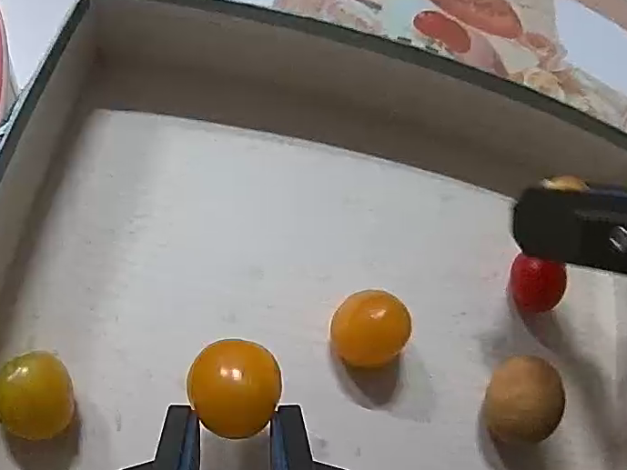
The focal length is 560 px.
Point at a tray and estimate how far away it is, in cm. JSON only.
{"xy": [202, 172], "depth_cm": 17.3}
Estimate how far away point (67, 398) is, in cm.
13.2
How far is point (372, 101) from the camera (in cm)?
18.1
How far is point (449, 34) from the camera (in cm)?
21.4
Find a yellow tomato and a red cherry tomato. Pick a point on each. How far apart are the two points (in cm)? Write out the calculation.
Yellow tomato: at (232, 381), depth: about 11.8 cm
Red cherry tomato: at (536, 283), depth: about 15.6 cm
Difference in the image plane: about 9.6 cm
Depth difference = 15.6 - 11.8 = 3.8 cm
Distance = sqrt(difference in the image plane^2 + depth difference^2) = sqrt(9.6^2 + 3.8^2) = 10.3 cm
